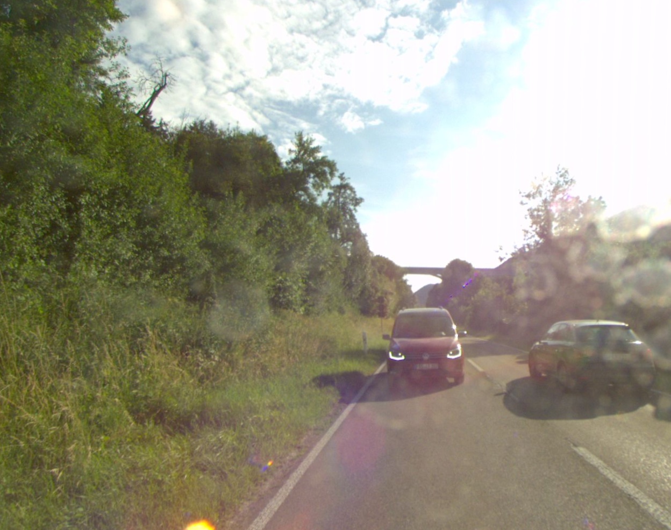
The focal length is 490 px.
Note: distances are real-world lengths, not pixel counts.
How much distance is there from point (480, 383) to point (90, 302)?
8.19m

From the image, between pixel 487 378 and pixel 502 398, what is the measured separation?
10.8 ft

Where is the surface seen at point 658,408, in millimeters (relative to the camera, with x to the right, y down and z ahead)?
(5103, 2233, 6729)

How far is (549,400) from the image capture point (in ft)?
28.1

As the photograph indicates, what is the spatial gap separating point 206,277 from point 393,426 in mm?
7733

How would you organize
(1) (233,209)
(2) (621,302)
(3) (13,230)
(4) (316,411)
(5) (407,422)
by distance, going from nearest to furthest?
(5) (407,422)
(4) (316,411)
(3) (13,230)
(1) (233,209)
(2) (621,302)

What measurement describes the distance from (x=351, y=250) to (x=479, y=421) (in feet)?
123

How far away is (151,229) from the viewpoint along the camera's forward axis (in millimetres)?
12468

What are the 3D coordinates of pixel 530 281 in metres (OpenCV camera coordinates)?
(20.57, 1.68, 48.32)

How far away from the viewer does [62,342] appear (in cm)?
762

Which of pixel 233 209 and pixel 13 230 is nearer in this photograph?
pixel 13 230

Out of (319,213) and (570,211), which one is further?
(570,211)

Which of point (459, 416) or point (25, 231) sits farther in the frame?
point (25, 231)

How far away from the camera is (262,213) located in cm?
2184

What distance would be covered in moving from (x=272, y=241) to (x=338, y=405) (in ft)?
48.2

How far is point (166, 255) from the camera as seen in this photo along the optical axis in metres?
13.1

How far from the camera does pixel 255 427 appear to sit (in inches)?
267

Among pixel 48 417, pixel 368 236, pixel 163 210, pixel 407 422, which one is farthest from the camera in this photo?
pixel 368 236

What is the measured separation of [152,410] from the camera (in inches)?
271

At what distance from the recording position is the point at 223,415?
7.08m

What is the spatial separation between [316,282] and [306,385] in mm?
16874

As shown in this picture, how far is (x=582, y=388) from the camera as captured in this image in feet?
24.3

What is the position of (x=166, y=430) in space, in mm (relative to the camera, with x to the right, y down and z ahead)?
(-2120, 2168, 6657)
